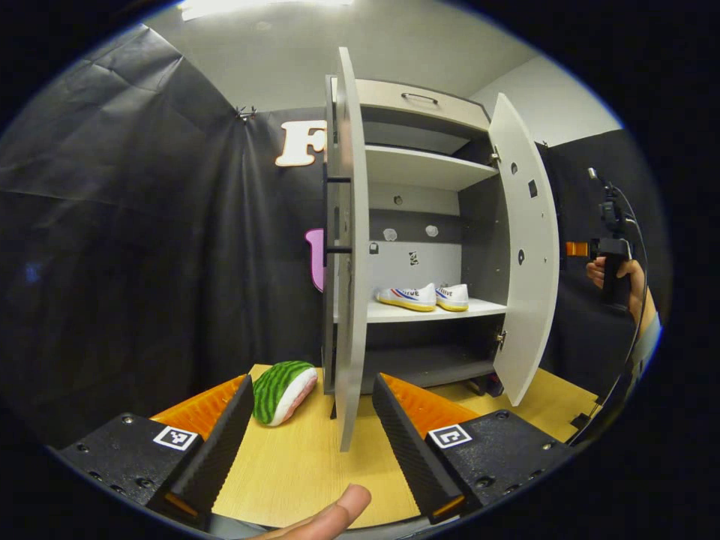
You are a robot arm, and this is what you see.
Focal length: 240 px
The spot at (257, 319) appears at a camera distance of 95.4 centimeters.
Of the spot at (282, 240) and the spot at (214, 309), the camera is farther from the spot at (282, 240).
In this image, the depth of the spot at (302, 257) is roughly 100.4 centimeters.
distance from the spot at (302, 257) to the spot at (226, 326) is roughly 46.1 centimeters
The spot at (206, 121) appears at a camera distance of 59.1 centimeters.
Measured in 3D, the distance from the spot at (206, 121) to the spot at (257, 319) is 96.7 centimeters.
